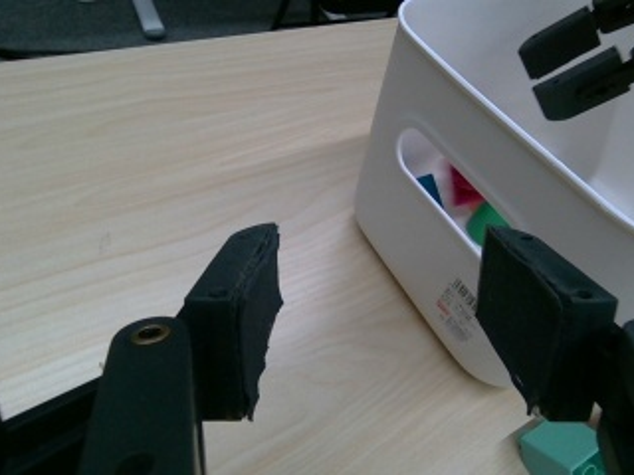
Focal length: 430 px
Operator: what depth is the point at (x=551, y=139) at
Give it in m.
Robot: Around 0.379 m.
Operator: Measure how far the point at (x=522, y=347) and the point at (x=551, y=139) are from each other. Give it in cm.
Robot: I get 36.3 cm.
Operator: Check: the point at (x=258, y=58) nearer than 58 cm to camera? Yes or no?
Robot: Yes.
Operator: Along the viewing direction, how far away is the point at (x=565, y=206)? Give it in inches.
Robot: Around 5.8 in.
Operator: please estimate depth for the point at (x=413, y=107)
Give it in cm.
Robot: It's 20.3 cm away.
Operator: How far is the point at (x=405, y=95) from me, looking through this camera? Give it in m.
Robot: 0.206 m from the camera.
